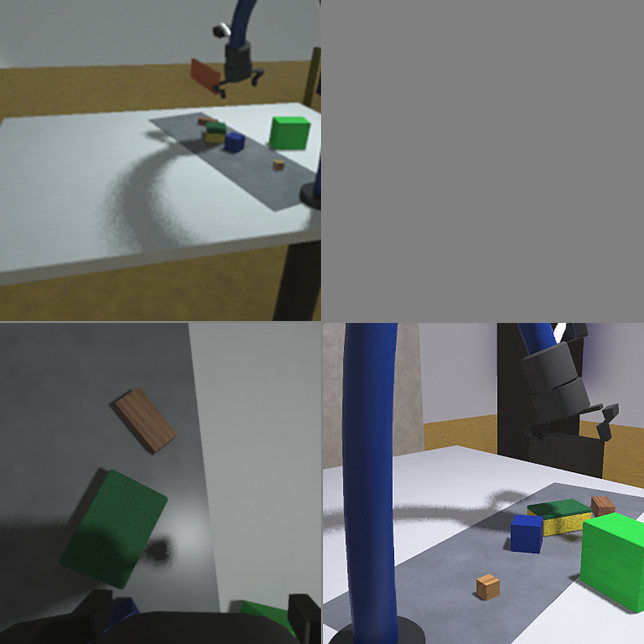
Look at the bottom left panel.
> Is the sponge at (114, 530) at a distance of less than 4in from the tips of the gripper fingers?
no
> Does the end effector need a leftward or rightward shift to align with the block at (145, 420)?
left
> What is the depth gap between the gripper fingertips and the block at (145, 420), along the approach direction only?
13.9cm
